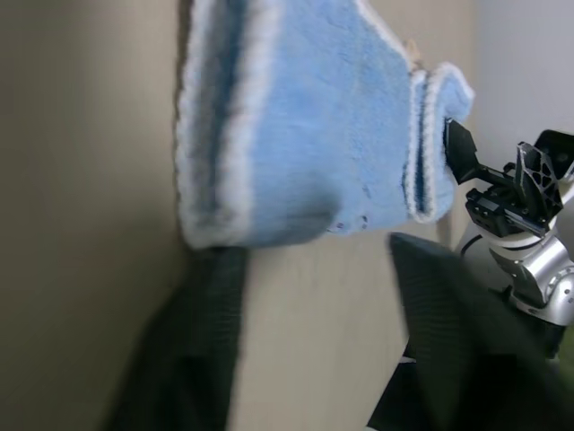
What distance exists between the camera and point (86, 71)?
0.073 meters

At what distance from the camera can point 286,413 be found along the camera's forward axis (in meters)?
0.145

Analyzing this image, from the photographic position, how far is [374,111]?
173 millimetres

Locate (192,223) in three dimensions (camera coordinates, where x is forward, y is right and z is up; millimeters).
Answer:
(92, -25, -1)

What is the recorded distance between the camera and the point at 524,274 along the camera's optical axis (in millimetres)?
349

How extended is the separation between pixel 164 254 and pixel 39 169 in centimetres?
3.4

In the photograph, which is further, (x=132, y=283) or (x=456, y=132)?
(x=456, y=132)

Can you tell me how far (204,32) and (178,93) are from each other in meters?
0.016

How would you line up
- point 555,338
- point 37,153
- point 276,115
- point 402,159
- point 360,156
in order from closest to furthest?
point 37,153, point 276,115, point 360,156, point 402,159, point 555,338

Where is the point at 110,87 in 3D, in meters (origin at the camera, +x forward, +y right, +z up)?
(0.077, -0.039, 0.029)

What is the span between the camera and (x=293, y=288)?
145mm

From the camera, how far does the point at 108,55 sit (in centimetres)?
7.6

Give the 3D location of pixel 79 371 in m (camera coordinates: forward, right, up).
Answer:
(0.076, -0.045, -0.033)

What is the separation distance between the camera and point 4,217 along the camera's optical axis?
0.063 meters

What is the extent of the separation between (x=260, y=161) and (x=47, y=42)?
0.165 ft

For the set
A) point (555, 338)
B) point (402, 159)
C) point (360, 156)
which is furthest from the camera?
point (555, 338)

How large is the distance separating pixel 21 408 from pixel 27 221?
36 millimetres

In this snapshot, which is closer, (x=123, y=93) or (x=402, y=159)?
(x=123, y=93)

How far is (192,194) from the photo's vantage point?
3.58 inches

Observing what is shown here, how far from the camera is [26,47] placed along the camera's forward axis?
2.51 inches

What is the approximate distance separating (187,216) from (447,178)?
10.04 inches

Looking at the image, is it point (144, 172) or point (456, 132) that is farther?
point (456, 132)

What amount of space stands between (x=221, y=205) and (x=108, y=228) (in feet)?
0.087
